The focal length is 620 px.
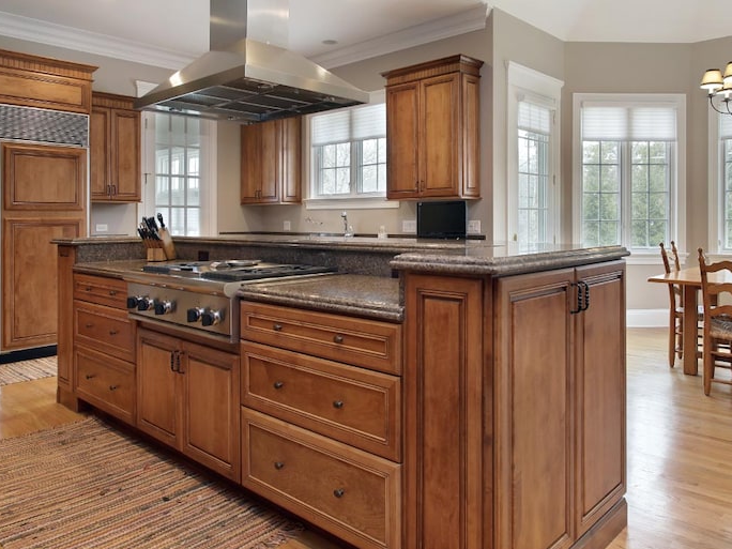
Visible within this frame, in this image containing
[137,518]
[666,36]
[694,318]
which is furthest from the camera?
[666,36]

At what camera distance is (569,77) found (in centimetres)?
644

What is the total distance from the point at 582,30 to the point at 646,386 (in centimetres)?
381

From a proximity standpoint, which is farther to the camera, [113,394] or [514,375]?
[113,394]

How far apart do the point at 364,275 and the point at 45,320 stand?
360 cm

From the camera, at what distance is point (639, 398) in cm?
400

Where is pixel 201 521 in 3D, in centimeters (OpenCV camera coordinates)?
(-62, 94, 231)

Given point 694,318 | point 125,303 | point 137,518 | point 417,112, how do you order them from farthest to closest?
point 417,112 → point 694,318 → point 125,303 → point 137,518

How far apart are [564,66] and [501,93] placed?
1.48m

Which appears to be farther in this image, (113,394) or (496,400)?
(113,394)

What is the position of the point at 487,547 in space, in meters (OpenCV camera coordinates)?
(0.32, 0.72, 1.64)

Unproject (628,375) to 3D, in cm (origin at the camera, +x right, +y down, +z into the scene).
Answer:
(192, 74, 460)

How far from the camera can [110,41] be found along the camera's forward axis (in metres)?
5.85

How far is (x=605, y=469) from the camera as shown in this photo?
220 cm

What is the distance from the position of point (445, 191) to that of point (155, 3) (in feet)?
9.51

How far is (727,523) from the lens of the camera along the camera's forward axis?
7.69 ft

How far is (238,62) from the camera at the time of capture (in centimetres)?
283

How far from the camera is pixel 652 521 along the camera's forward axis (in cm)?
236

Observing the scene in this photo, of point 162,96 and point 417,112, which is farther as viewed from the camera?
point 417,112

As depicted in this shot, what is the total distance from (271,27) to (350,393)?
212cm

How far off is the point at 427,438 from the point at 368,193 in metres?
4.84

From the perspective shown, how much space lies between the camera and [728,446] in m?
3.15

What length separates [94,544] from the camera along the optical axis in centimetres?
214
